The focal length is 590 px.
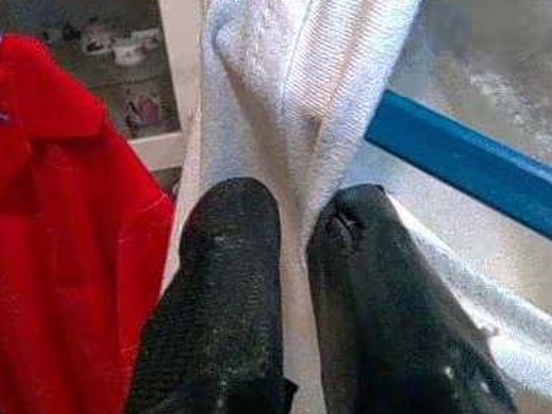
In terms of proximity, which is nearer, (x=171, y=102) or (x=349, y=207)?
(x=349, y=207)

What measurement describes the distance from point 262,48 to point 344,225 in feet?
0.117

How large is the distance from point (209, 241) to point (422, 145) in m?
0.038

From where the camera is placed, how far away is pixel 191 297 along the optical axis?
0.067 metres

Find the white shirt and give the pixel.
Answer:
[284,64]

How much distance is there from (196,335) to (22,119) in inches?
16.03

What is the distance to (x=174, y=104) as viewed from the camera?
103.2 cm

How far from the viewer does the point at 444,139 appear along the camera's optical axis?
3.53 inches

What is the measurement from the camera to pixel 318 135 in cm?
8.8

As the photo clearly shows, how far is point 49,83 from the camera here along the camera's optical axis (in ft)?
1.288

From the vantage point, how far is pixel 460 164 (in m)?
0.090

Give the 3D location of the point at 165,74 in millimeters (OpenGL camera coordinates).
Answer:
(-196, 234, -1016)

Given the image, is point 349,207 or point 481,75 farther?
point 481,75

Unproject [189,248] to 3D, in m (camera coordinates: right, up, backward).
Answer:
(-0.012, -0.005, -0.077)

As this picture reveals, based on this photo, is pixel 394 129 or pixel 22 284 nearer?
pixel 394 129

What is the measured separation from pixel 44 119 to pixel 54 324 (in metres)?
0.233

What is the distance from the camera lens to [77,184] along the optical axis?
43.3 centimetres

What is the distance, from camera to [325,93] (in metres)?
0.088
